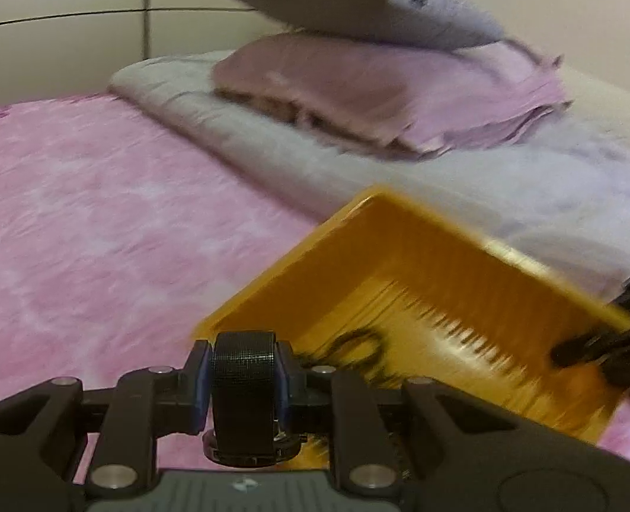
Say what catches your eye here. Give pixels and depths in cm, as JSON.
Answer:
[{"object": "grey pillow", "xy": [363, 4], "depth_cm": 53.6}, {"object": "tray", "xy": [434, 294], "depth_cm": 36.3}, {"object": "lilac pillow", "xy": [374, 99], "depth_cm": 58.6}, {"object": "black watch", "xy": [250, 451], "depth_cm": 12.2}]

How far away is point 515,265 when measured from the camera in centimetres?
29.2

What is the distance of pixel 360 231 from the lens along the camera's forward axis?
0.39 m

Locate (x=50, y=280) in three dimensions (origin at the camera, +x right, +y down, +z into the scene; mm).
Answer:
(-285, 28, 418)

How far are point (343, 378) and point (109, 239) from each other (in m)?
0.49

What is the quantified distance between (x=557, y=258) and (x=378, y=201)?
0.663 ft

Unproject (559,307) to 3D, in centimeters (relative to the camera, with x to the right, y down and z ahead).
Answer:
(17.3, 3.7, 27.5)

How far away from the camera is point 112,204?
1.929 feet

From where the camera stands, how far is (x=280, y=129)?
0.68 meters

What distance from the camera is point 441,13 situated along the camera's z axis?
57.8 centimetres

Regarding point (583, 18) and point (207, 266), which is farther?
point (583, 18)

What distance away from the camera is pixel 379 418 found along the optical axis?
0.08 metres

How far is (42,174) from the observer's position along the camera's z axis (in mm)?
641

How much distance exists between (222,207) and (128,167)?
0.22 m

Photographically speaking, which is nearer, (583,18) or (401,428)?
(401,428)

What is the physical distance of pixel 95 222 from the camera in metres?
0.54

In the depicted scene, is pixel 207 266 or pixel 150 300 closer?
pixel 150 300

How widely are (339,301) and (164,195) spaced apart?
371 mm
